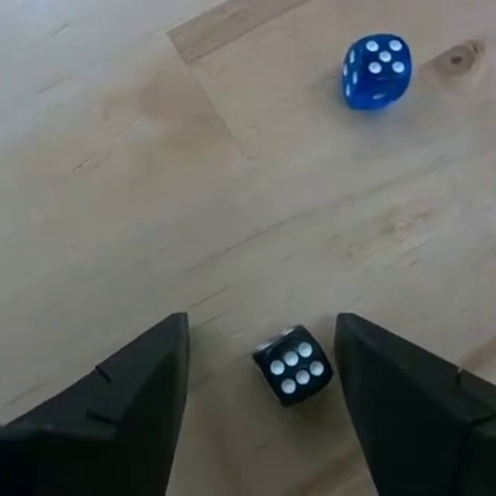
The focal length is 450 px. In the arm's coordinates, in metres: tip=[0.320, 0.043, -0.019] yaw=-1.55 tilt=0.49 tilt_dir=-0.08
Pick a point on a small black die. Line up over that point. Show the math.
Small black die: pixel (294, 365)
Going straight down, the gripper lands at: (266, 330)
Offset right in the picture ~ 0.005 m
Offset up in the picture ~ -0.008 m
Picture right, in the arm's axes = (cos(yaw), sin(yaw)) = (cos(-1.55), sin(-1.55)) = (0.021, -1.000)
Picture up, in the arm's axes = (-sin(yaw), cos(yaw)) = (1.000, 0.021)
Move = offset right * picture right + offset up * picture up = 0.005 * (0.021, -1.000) + (-0.008) * (1.000, 0.021) = (-0.008, -0.005) m
Goal = tip + move = (0.320, 0.043) + (-0.008, -0.005) = (0.312, 0.038) m
Length of the move = sqrt((-0.008)**2 + (-0.005)**2) = 0.009 m
Lined up before the move (within 0.02 m)? 0.009 < 0.02, so yes
